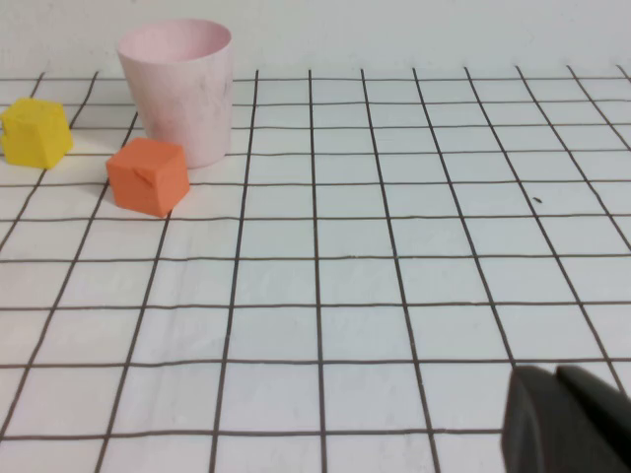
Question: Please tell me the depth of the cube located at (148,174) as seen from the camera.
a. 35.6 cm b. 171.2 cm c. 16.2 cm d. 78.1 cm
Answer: a. 35.6 cm

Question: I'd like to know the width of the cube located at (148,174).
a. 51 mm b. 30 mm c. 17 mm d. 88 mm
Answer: a. 51 mm

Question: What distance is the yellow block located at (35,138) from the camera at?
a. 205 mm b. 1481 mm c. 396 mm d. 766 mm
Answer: c. 396 mm

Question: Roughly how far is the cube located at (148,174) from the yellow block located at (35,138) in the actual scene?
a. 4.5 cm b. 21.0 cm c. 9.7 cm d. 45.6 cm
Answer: c. 9.7 cm

